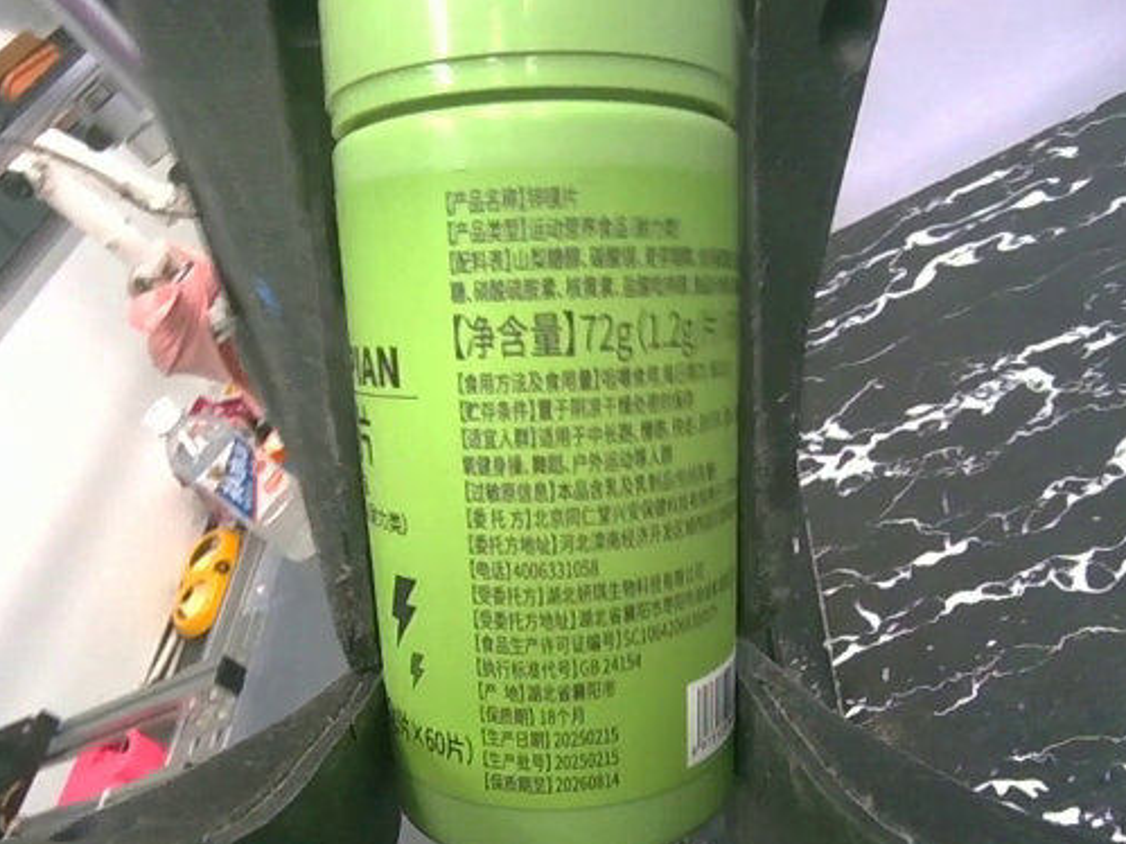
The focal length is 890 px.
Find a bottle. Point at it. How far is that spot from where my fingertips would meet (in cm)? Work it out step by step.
Where the fingertips would meet: pixel (565, 661), depth: about 14.9 cm
Bottle: pixel (540, 423), depth: about 9.7 cm
Forward = object depth - fingertip depth = 9.7 - 14.9 = -5.2 cm
Right of the fingertips: about -0.2 cm
Down from the fingertips: about -3.3 cm
Straight-line distance = sqrt(forward^2 + right^2 + down^2) = sqrt((-5.2)^2 + (-0.2)^2 + (-3.3)^2) = 6.2 cm
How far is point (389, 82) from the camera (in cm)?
9.2
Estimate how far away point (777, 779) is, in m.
0.105
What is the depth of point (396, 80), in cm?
9.2
